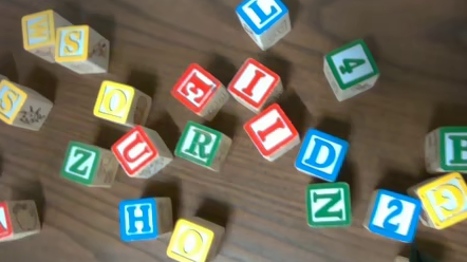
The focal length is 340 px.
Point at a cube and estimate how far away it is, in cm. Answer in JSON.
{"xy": [262, 12], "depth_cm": 25.6}
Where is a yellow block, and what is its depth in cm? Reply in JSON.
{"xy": [450, 206], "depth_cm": 22.5}
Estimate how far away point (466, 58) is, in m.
0.259
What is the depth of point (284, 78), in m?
0.280
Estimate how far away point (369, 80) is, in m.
0.247
